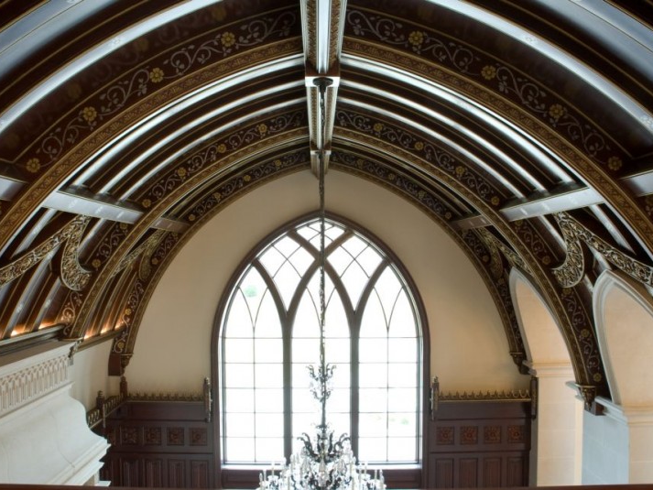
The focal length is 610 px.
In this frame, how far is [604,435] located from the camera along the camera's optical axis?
6.49 m

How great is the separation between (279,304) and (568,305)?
4.50m

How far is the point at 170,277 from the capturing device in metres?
9.30

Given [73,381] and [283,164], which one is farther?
[283,164]

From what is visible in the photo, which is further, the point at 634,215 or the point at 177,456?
the point at 177,456

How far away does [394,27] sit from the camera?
3.89 meters

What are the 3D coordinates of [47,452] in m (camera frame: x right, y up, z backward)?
(-2.51, -1.87, -5.48)

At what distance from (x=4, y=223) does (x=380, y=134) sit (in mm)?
3927

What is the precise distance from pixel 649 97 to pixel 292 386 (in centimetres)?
746

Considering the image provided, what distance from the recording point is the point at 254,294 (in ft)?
31.4

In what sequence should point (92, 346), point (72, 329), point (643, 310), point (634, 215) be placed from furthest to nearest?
1. point (92, 346)
2. point (72, 329)
3. point (643, 310)
4. point (634, 215)

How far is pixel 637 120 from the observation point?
3.40 m

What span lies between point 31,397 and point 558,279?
209 inches

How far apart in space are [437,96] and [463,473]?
6.52 m

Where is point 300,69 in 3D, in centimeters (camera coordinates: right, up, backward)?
(-21, 141, -489)

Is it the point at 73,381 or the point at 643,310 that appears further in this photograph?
the point at 73,381

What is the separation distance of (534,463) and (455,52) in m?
7.20

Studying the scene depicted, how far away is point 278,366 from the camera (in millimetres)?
9598

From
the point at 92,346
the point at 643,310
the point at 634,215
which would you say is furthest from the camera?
the point at 92,346

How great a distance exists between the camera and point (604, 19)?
267 cm

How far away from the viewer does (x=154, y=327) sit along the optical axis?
30.6 feet

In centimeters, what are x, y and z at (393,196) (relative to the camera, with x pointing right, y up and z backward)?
(101, 74, -926)

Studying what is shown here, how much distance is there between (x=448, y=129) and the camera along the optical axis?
5647mm
